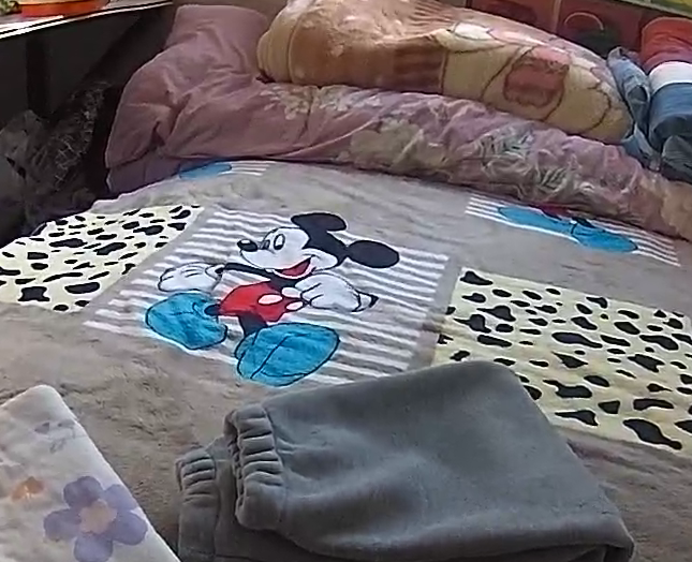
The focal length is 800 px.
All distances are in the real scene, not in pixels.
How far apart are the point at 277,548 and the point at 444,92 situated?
3.101 ft

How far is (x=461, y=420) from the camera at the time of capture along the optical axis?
0.52m

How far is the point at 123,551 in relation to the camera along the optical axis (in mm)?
355

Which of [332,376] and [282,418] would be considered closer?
[282,418]

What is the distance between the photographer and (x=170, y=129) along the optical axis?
1288mm

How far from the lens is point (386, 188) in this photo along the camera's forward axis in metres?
1.11

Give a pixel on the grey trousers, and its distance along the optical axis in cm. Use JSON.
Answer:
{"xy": [400, 482], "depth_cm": 46.1}

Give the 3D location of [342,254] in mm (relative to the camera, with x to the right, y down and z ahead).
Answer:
(-4, -29, 888)

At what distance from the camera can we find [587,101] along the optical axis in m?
1.20

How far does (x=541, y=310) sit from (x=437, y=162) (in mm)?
414

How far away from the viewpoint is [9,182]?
1526 millimetres

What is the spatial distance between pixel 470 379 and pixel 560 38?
1.03m

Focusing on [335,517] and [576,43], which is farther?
[576,43]

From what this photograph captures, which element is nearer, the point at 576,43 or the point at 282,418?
the point at 282,418

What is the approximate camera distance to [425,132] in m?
1.18

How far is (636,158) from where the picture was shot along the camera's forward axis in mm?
1143

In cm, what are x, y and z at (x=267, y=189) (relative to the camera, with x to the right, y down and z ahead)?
(-10.4, -12.5, 107.5)

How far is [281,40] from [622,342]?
0.80m

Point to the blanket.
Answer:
[550,407]
